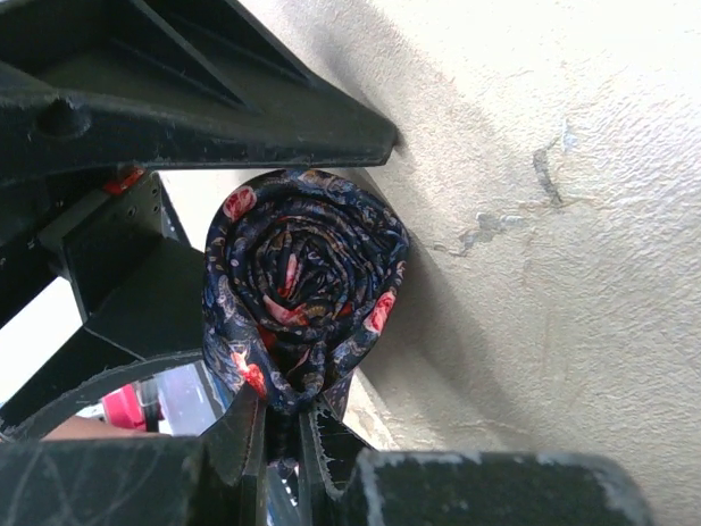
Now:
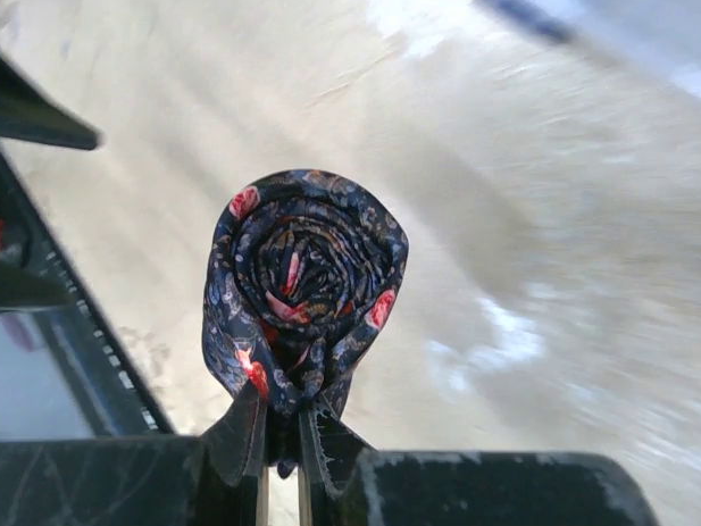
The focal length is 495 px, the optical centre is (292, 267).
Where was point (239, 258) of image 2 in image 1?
moved
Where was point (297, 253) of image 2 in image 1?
moved
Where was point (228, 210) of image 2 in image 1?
moved
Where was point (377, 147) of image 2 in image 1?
out of view
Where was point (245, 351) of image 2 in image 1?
moved
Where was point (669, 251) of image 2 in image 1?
out of view
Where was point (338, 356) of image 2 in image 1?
moved
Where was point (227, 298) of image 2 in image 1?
moved
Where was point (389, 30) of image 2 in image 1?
out of view
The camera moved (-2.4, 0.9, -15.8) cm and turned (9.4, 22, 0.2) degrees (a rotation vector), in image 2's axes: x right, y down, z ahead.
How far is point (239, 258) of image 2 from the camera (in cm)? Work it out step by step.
In image 1: it moved, so can't triangulate
Depth ≈ 13.4 cm
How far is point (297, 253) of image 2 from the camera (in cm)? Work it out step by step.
In image 1: it moved, so can't triangulate
Depth ≈ 13.7 cm
